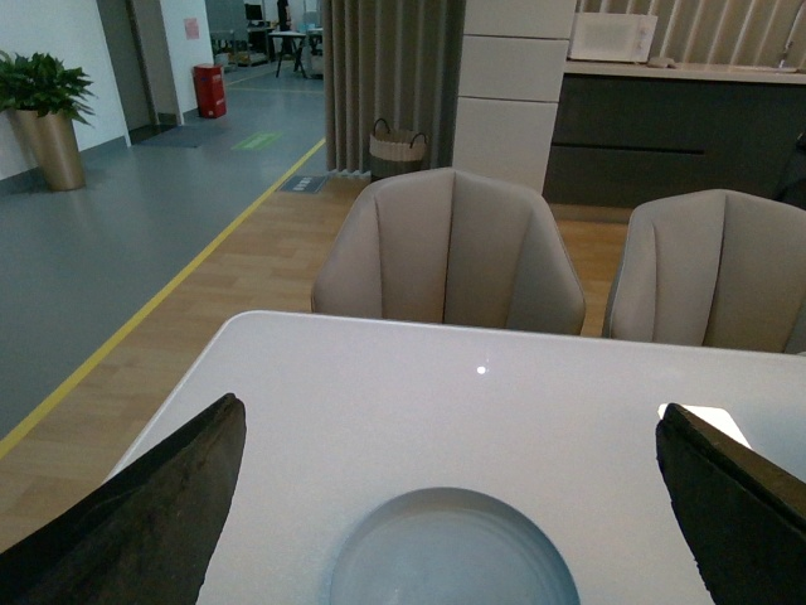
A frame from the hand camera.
> You're looking through the wrist camera. How would you move to aim straight at the plate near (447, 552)? Round it.
1 inch right; 14 inches down
> fingertips to the plate, forward component along the approach axis only? Round it.
Approx. 8 inches
